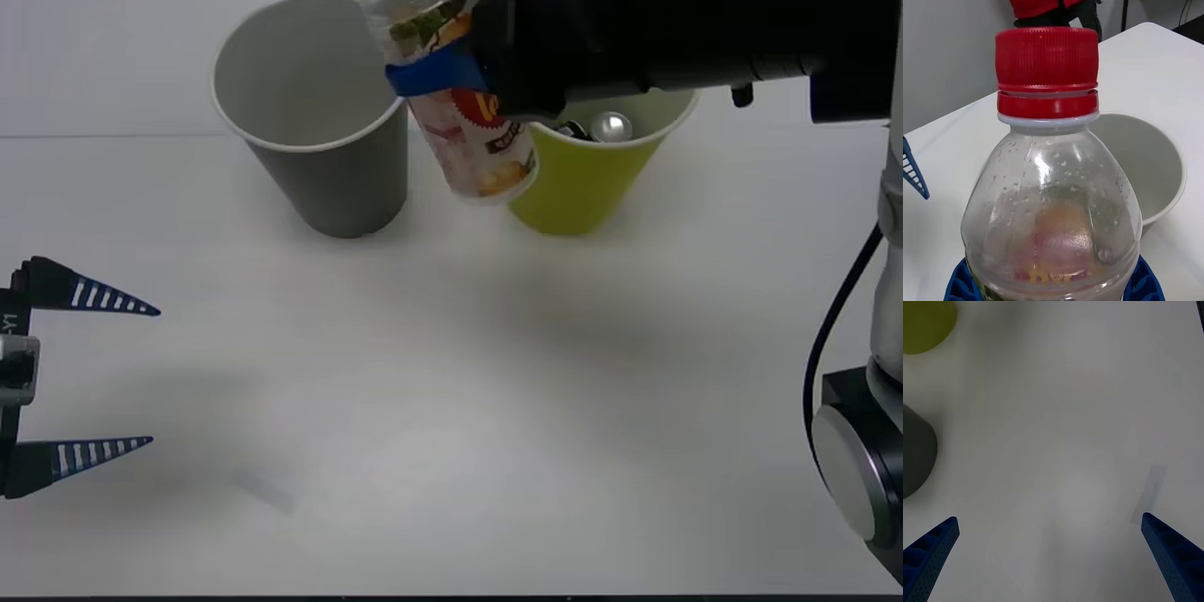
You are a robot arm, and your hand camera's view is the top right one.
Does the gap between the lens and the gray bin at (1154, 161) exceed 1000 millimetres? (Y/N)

N

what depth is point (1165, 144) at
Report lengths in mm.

379 millimetres

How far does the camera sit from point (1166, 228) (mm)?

505 millimetres

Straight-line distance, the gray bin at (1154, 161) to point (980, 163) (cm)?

45.4 centimetres

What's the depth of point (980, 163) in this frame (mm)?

677 millimetres

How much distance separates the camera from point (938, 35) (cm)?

125.0 centimetres

